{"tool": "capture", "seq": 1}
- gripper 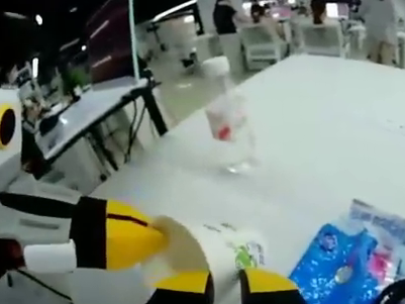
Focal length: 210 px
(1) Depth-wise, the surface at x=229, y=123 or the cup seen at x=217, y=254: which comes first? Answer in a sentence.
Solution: The closer one is the cup seen at x=217, y=254.
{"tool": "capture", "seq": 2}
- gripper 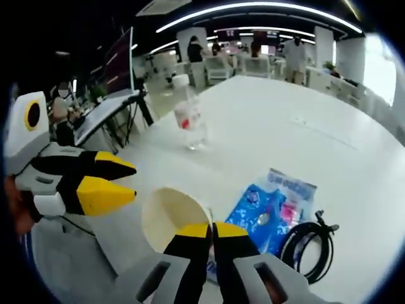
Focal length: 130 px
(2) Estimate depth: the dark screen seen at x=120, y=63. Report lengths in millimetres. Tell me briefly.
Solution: 297 mm from the camera.
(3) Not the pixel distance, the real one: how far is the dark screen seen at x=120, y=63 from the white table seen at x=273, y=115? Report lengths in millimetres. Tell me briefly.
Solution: About 560 mm.
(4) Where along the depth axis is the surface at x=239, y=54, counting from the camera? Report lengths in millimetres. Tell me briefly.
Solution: About 2423 mm from the camera.
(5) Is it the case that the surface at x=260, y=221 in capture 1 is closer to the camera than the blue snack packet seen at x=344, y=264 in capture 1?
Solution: nope
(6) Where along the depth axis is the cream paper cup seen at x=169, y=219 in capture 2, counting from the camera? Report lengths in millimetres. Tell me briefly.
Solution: Maybe 117 mm.
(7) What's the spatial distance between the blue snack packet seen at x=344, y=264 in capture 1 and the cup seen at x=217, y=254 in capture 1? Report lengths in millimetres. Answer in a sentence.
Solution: They're about 139 mm apart.
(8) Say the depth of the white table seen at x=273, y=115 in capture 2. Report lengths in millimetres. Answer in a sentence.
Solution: I'd say 404 mm.
